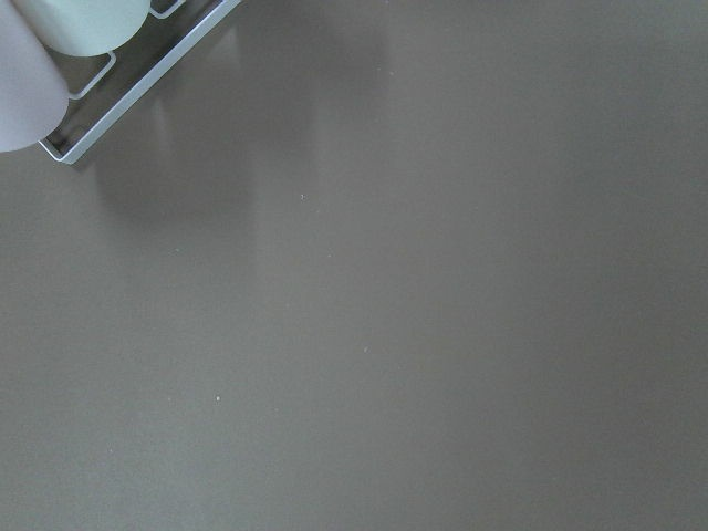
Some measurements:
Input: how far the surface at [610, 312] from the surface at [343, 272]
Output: approximately 18.6 cm
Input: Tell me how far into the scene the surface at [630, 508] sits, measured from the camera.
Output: approximately 34.6 cm
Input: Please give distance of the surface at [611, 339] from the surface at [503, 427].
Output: approximately 9.6 cm
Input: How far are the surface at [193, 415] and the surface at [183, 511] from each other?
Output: approximately 6.6 cm
